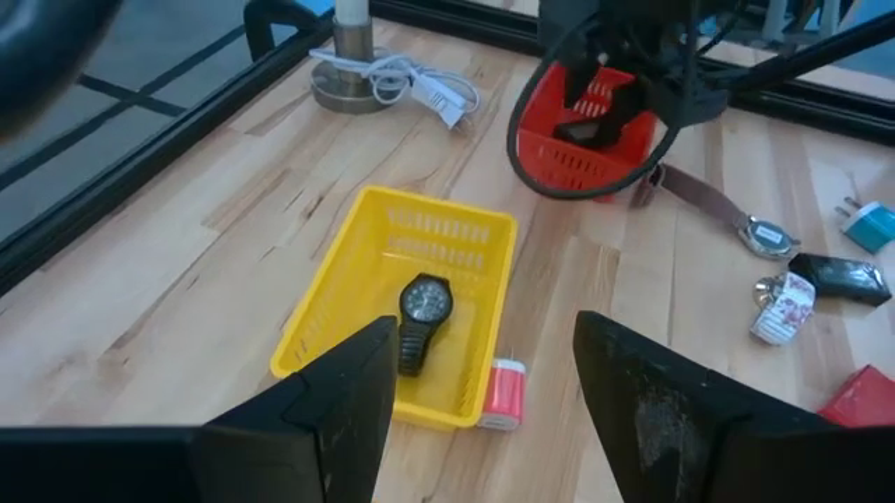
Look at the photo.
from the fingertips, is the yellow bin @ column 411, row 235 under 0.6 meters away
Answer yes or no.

yes

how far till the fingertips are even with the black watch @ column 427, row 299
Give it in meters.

about 0.188 meters

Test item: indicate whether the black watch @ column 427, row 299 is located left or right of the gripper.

left

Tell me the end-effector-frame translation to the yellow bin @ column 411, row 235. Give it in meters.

0.040 meters to the left, 0.047 meters down, 0.231 meters forward

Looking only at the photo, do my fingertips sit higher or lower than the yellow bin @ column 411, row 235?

lower

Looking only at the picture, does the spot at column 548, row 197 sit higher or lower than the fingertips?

higher

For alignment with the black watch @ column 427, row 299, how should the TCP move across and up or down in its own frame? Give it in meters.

0.027 meters to the left, 0.080 meters down

